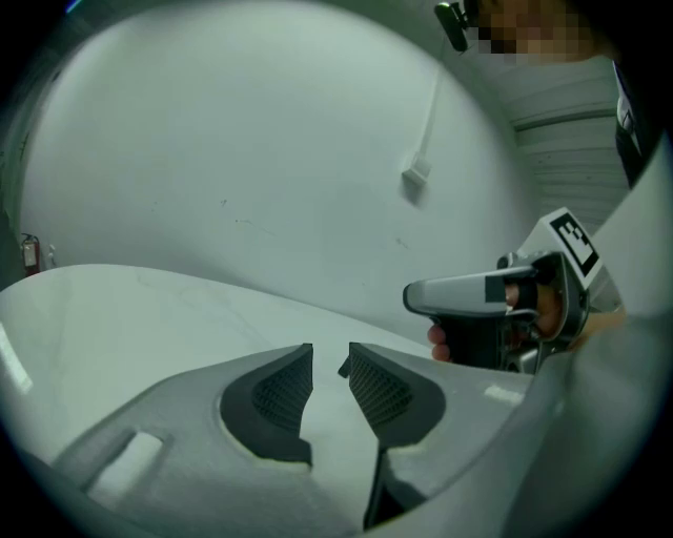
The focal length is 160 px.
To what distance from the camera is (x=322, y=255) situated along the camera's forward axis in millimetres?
501

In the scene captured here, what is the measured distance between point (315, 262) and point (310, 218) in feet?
0.454

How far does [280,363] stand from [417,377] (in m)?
0.072

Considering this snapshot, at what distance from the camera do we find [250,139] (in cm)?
36.5

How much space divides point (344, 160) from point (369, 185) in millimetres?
116

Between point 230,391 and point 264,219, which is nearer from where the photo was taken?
point 230,391

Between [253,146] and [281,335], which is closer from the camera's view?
[281,335]

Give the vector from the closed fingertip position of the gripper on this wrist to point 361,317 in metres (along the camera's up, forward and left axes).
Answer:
(-0.141, 0.478, -0.092)

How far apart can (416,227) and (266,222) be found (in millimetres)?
535

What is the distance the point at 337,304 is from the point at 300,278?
159 mm

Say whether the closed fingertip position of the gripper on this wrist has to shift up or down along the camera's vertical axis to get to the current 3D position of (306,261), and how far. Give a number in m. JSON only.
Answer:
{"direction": "up", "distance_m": 0.073}

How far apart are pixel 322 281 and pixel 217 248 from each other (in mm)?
346

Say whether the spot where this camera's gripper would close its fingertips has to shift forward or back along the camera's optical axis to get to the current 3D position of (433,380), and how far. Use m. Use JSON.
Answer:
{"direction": "back", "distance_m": 0.054}

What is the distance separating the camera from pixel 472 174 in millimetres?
594

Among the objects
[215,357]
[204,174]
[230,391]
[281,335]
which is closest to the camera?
[230,391]

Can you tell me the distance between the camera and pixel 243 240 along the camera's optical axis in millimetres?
430

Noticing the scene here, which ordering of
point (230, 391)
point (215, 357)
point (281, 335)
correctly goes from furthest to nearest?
point (281, 335) → point (215, 357) → point (230, 391)

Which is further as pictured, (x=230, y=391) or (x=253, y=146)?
(x=253, y=146)

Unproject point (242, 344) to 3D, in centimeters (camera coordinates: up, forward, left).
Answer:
(-13.8, 24.6, 16.7)

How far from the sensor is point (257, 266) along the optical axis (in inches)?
17.96

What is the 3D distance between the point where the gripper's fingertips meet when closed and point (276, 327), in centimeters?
28.1

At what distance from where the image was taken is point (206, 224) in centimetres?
39.0

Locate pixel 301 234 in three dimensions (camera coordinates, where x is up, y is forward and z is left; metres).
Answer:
(0.099, 0.471, 0.103)

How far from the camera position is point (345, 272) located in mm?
533

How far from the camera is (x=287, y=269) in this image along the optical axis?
482 mm

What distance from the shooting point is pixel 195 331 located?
0.211 meters

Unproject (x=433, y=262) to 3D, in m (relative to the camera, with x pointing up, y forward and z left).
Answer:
(0.023, 0.628, -0.430)
